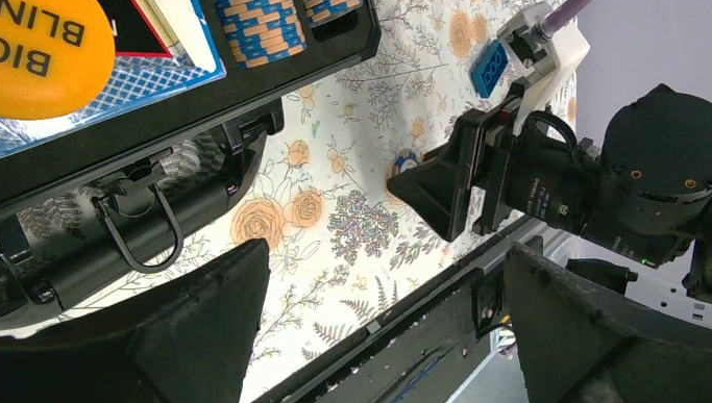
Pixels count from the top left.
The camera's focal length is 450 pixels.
The distance from the camera to the briefcase at (258,74) exceeds that to the spot at (67,179) by 52 millimeters.
The segment joining the briefcase at (258,74) and the spot at (222,182) has a length of 63 millimeters.
The image puts the spot at (471,3) at a depth of 449 millimeters.
From the viewpoint of this photo, the spot at (386,5) is 357 millimeters away.
The z-distance from the camera to the spot at (52,119) is 153 millimeters.
Between the spot at (245,283) and the spot at (471,3), the distance is 422 millimeters.
The spot at (267,118) lies at roughly 232 millimeters from the camera.
The range from the camera to the spot at (245,283) is 127 millimeters.
